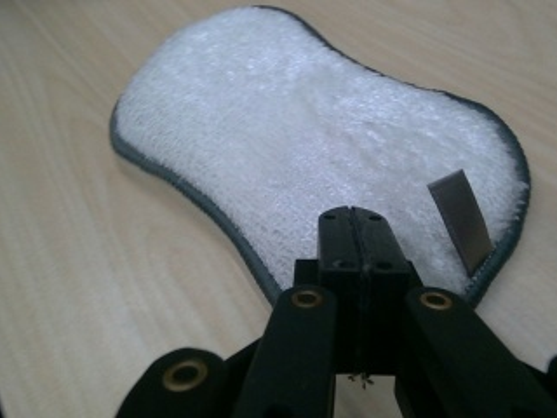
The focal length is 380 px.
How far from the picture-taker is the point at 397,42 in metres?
0.169

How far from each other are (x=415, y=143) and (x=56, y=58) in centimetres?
19.6

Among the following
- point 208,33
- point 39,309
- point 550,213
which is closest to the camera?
point 550,213

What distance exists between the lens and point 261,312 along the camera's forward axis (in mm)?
126

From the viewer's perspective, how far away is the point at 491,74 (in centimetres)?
15.0

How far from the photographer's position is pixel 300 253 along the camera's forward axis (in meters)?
0.112

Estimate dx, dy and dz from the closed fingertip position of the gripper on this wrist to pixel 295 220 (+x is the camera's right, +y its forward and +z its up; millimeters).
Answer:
(-13, 11, 3)

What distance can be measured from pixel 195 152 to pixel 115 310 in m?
0.067

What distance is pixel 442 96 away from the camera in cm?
14.5

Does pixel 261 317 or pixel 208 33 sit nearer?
pixel 261 317

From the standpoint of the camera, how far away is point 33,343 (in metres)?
0.138

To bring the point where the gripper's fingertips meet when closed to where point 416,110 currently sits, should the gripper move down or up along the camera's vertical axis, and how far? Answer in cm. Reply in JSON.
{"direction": "up", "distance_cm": 4.5}

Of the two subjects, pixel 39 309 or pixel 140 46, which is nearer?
pixel 39 309

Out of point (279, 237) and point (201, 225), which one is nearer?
point (279, 237)

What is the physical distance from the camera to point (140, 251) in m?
0.147

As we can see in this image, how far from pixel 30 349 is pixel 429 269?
0.445 ft

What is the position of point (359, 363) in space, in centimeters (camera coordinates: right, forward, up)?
(1.7, 7.6, -3.1)

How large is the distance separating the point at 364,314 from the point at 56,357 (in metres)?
0.114

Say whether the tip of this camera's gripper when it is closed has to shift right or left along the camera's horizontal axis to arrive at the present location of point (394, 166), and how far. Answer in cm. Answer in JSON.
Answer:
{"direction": "right", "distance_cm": 2.0}

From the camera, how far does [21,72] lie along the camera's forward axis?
0.215 metres

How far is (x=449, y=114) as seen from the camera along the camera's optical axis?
0.140 meters

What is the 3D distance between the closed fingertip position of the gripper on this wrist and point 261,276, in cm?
3.4

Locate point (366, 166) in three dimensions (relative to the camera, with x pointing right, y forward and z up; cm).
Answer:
(3.0, 12.7, 1.5)

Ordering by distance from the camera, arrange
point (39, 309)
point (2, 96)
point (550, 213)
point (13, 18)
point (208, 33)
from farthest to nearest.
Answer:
point (13, 18) > point (2, 96) > point (208, 33) > point (39, 309) > point (550, 213)

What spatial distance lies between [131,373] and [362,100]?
0.129 meters

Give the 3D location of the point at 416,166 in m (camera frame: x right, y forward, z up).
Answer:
(0.045, 0.120, 0.014)

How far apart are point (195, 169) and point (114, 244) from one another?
4.2cm
